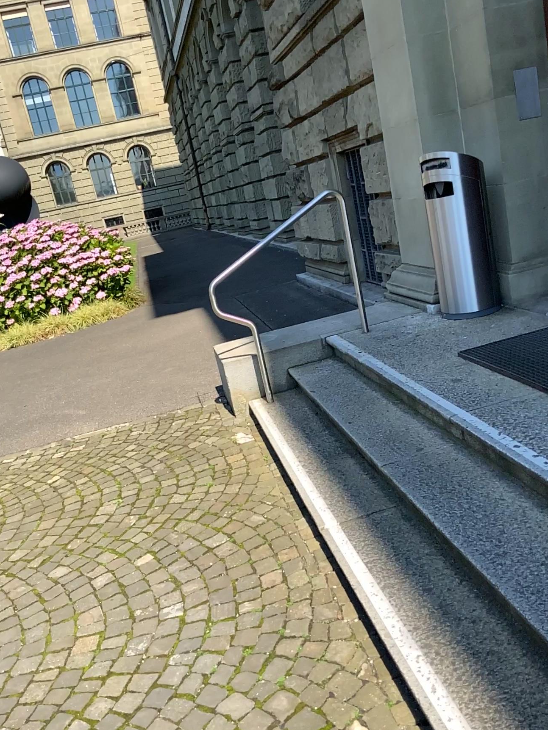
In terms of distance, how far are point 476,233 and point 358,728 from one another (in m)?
3.38

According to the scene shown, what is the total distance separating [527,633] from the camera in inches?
77.1

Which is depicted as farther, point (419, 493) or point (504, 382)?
point (504, 382)

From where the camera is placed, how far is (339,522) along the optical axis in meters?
2.80

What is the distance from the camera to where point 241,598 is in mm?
2620

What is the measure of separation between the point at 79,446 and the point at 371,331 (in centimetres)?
220

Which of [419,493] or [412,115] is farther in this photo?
[412,115]

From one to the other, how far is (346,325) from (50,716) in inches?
131

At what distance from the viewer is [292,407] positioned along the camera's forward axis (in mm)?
4238

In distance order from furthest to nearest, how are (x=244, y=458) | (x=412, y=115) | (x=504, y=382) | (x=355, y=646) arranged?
1. (x=412, y=115)
2. (x=244, y=458)
3. (x=504, y=382)
4. (x=355, y=646)

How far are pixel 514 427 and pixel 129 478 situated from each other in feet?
7.64

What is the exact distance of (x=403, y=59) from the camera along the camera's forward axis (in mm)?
4524

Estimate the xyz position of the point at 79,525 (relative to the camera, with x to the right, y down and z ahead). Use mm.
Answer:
(-1014, 837, 3516)

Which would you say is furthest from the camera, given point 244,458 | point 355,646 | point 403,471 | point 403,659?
point 244,458

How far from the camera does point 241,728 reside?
1991 mm

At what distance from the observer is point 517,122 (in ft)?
13.7

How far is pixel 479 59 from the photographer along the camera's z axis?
13.7ft

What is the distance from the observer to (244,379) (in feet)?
15.5

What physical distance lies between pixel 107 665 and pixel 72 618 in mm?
412

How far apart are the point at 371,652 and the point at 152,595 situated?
3.37 feet

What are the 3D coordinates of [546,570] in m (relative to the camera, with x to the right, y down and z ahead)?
(0.79, 0.60, 1.96)

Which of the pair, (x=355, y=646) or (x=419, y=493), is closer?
(x=355, y=646)

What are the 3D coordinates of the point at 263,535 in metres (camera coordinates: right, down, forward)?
(-0.05, 0.77, 3.06)
